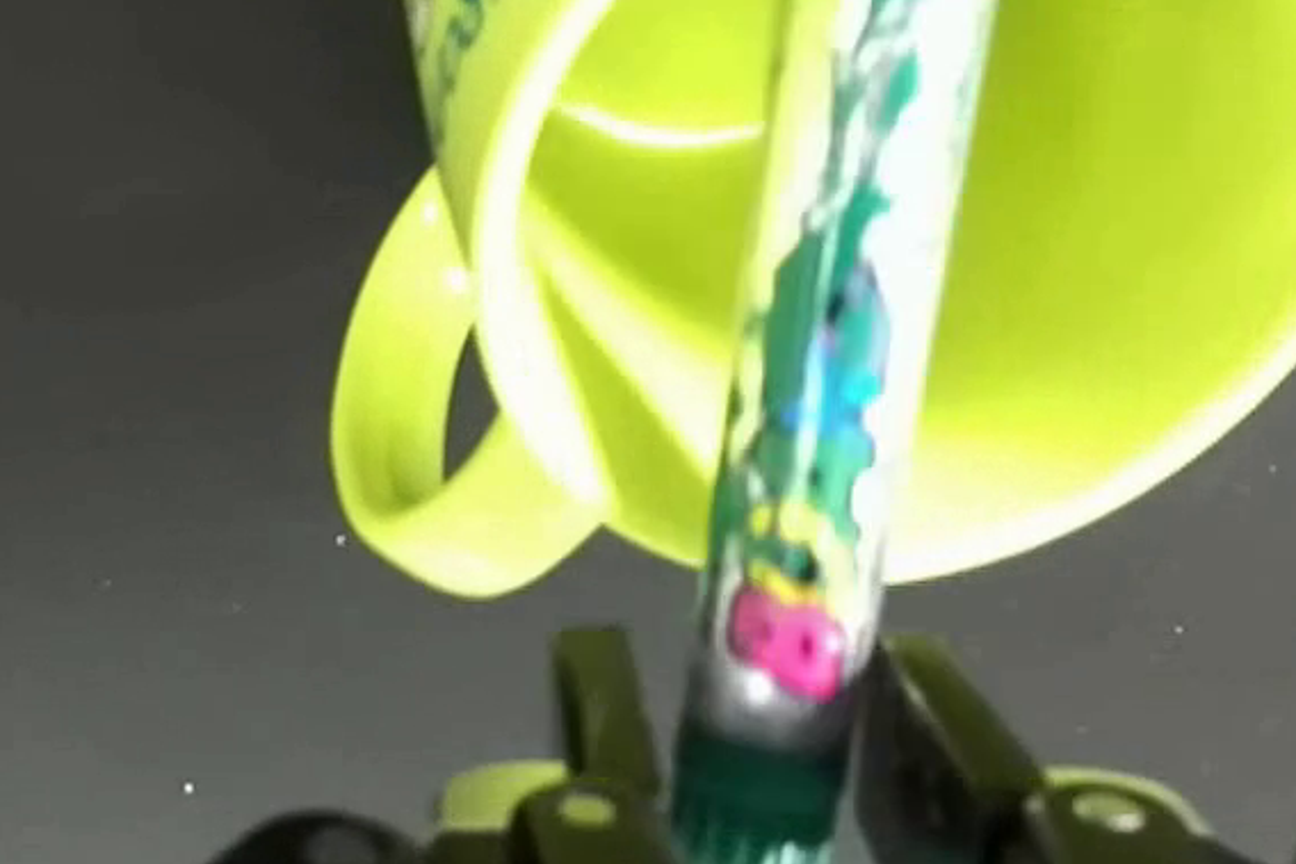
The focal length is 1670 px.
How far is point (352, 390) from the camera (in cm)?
22.3
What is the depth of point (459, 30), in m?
0.16
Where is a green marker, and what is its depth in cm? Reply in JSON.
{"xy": [854, 245], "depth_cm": 14.7}
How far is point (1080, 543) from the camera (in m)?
0.32
